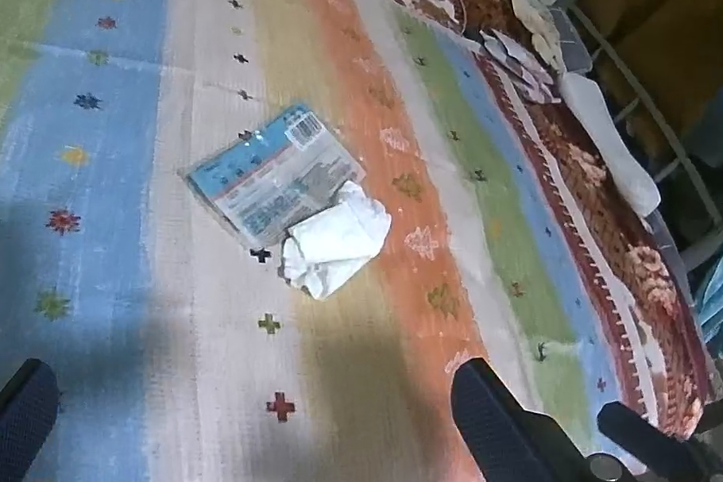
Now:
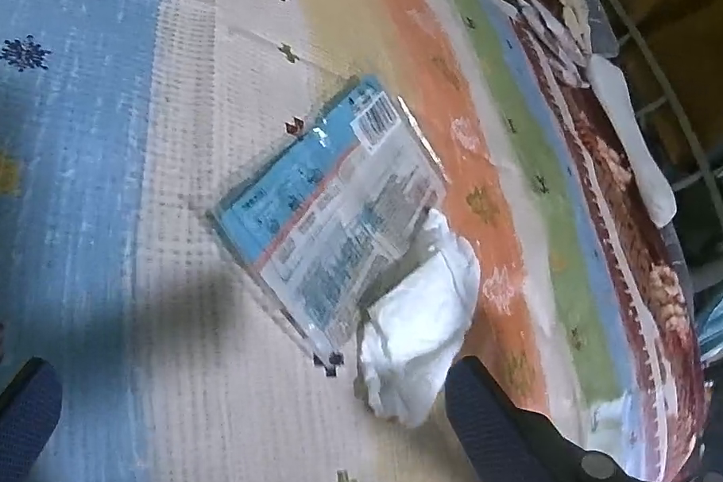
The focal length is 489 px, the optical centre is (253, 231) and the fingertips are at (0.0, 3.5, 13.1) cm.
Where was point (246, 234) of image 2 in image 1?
[206, 182]
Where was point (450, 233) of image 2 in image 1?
[364, 197]
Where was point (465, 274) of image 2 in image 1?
[370, 218]
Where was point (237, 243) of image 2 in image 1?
[201, 187]
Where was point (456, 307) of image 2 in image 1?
[362, 236]
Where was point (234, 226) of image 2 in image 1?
[200, 179]
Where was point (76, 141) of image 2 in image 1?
[118, 144]
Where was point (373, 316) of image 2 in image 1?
[291, 232]
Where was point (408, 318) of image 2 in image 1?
[317, 234]
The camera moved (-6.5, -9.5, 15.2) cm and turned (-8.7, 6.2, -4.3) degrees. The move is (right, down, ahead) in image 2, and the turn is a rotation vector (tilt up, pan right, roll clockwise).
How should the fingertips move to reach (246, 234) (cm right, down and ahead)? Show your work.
In image 1: (206, 182)
Lens distortion: small
Without the rotation = (206, 182) rotated by (8.7, -6.2, 4.3) degrees = (157, 98)
Disparity in y = 98 - 234 = -136 px
Pixels from centre = 98 - 231 = -133 px
Depth = (focal length * move down - pixels from centre * move ahead) / disparity = (489 * (-9.5) - (-133) * 15.2) / (-136) = (-4645.5 - (-2021.6)) / (-136) = -2623.9 / (-136) = 19.3 cm
Right of the camera = (x - centre x) * depth / focal length = (246 - 253) * 19.3 / 489 = -0.3 cm
Down from the camera = (y - centre y) * depth / focal length = (234 - 231) * 19.3 / 489 = 0.1 cm
From the fingertips = (right, down, depth) - fingertips = (-0.3, 0.1, 19.3) - (0.0, 3.5, 13.1) = (-0.3, -3.4, 6.2) cm
Is that point where the fingertips would close? no
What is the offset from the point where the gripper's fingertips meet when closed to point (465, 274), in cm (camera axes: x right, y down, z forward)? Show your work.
In image 1: (370, 218)
Lens distortion: too large to triangulate
Depth by eye ≈ 27.3 cm
Right of the camera ≈ 12.7 cm
Down from the camera ≈ 2.6 cm
From the fingertips = (right, down, depth) - fingertips = (12.7, 2.6, 27.3) - (0.0, 3.5, 13.1) = (12.7, -0.9, 14.2) cm
Is that point where the fingertips would close? no
